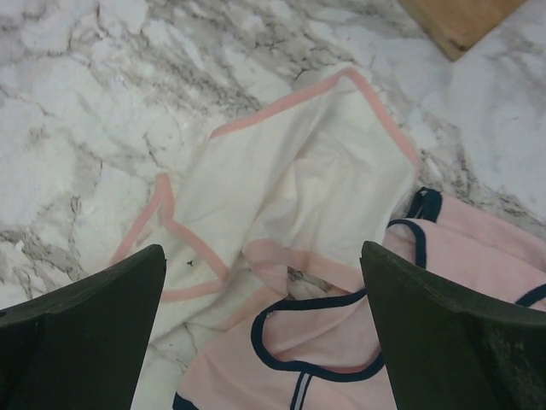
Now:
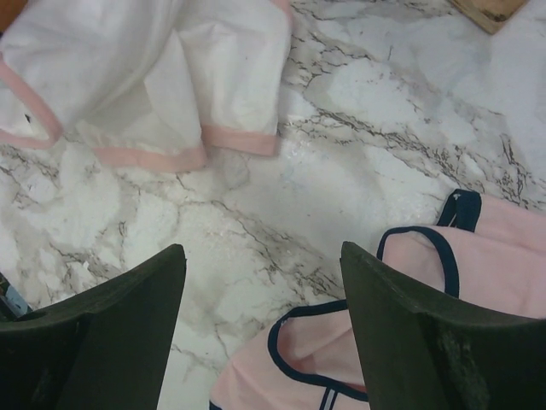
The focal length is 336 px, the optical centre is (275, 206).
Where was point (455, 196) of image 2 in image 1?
[423, 193]
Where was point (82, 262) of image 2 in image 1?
[14, 242]
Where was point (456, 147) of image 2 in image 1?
[422, 151]
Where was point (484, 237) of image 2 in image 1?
[445, 229]
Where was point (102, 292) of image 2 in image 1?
on the gripper
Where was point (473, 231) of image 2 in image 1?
[436, 223]
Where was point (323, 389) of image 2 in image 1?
[298, 373]
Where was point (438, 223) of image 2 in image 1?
[406, 216]
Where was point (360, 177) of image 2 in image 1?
[341, 169]
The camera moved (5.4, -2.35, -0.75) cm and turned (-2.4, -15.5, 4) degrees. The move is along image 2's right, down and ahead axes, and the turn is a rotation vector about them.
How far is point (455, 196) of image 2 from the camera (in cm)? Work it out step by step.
In image 1: (423, 193)
Lens distortion: small
Without the rotation = (423, 193) rotated by (2.4, 15.5, -4) degrees = (548, 159)
Disparity in x = 548 - 455 = 93 px
Pixels from centre = 548 - 275 = 273 px
Depth = (focal length * move right - pixels from centre * move ahead) / disparity = (336 * 5.4 - 273 * (-0.75)) / 93 = (1814.4 - (-204.75)) / 93 = 2019.15 / 93 = 21.7 cm
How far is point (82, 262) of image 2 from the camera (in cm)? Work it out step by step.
In image 1: (14, 242)
Lens distortion: small
Without the rotation = (14, 242) rotated by (2.4, 15.5, -4) degrees = (140, 236)
Disparity in x = 140 - 82 = 58 px
Pixels from centre = 140 - 275 = -135 px
Depth = (focal length * move right - pixels from centre * move ahead) / disparity = (336 * 5.4 - (-135) * (-0.75)) / 58 = (1814.4 - 101.25) / 58 = 1713.15 / 58 = 29.5 cm
